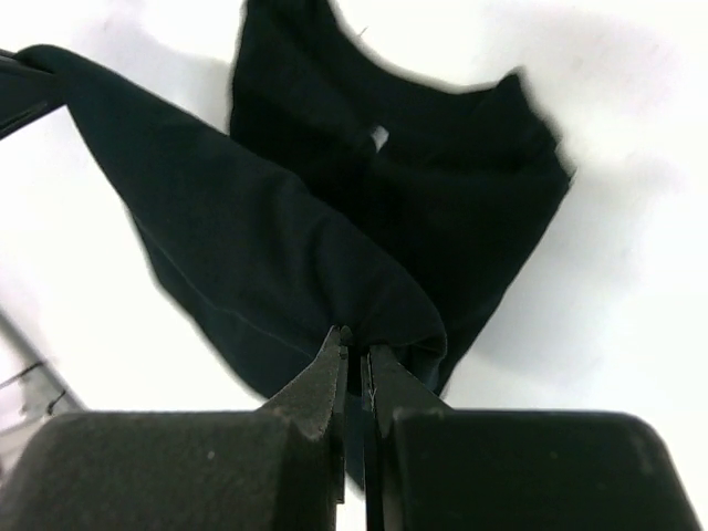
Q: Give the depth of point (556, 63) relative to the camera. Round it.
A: I'd estimate 19 centimetres.
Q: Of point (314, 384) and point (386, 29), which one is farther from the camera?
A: Point (386, 29), it's more distant.
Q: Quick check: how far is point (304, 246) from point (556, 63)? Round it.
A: It's about 14 centimetres.
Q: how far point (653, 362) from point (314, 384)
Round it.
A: 17 centimetres
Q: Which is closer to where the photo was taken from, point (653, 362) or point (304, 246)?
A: The nearer one is point (304, 246).
